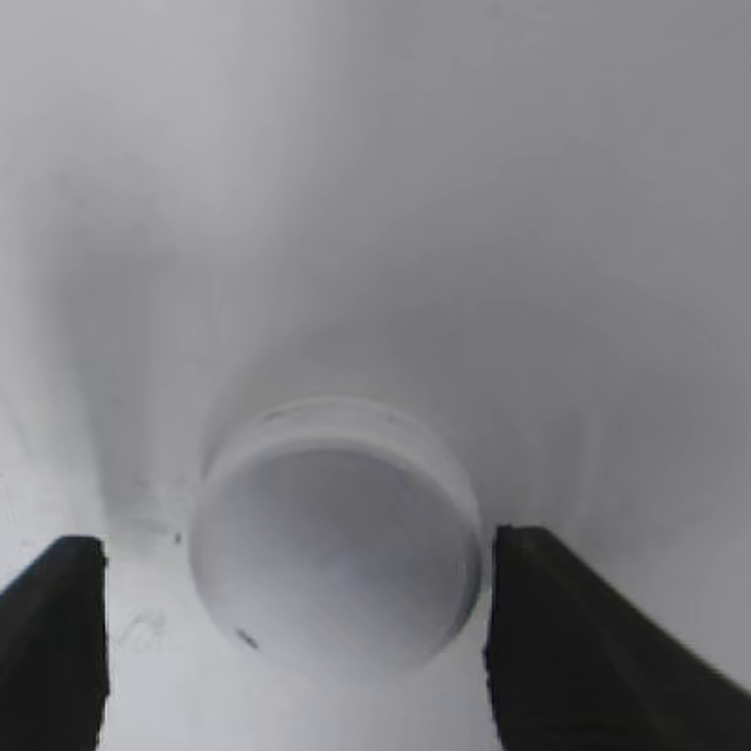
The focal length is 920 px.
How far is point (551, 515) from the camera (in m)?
0.11
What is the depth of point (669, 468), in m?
0.11
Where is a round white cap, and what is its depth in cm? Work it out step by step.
Location: (338, 536)
Opposite edges: (211, 466), (473, 613)
Span in pixels = √((473 - 211)² + (613 - 466)²) = 300 px
Real span ≈ 3.6 cm
Depth = focal length × real span / span in pixels = 920 × 3.6 / 300 = 11.0 cm
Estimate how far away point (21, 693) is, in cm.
8.9
